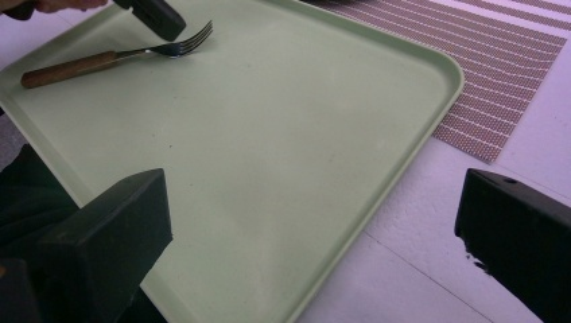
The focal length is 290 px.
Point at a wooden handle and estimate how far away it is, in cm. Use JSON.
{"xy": [78, 67], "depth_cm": 29.1}
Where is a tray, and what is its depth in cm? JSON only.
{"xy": [282, 121], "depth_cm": 23.2}
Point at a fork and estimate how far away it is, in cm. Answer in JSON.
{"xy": [105, 59], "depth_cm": 29.2}
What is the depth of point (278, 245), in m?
0.181
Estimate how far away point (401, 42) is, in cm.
24.8
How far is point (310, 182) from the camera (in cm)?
20.1
